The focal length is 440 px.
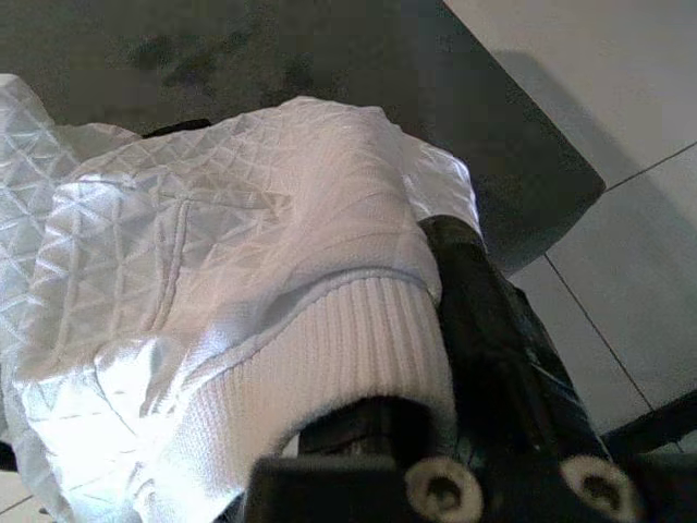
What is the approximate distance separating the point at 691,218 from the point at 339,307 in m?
0.849

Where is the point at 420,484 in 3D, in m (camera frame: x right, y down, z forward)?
(0.009, 0.027, 0.053)

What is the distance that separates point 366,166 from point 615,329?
728mm

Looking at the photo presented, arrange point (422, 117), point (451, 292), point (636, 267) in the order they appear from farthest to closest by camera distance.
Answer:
point (636, 267) → point (422, 117) → point (451, 292)

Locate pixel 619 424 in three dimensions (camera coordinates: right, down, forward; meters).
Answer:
(0.396, 0.243, 0.645)

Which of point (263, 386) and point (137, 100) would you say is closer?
point (263, 386)

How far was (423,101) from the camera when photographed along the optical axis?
397 millimetres

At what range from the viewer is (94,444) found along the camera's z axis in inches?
4.29

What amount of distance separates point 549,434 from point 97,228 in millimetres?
146

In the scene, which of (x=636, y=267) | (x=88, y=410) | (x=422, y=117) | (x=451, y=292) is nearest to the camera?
(x=451, y=292)

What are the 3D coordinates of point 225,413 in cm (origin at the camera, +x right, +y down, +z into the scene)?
(-2.1, 2.5, 7.2)

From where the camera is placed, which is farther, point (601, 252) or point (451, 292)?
point (601, 252)

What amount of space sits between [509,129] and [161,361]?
0.369m

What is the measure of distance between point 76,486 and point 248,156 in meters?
0.119

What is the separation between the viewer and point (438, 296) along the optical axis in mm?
66

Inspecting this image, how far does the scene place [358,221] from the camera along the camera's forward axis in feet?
0.247

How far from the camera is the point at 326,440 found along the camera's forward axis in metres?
0.066

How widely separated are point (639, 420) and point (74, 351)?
0.757 m

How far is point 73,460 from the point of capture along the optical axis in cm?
11.2

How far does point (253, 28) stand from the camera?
448 millimetres

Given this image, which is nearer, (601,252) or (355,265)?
(355,265)

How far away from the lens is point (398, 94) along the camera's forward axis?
0.403 meters

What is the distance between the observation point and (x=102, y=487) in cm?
11.3
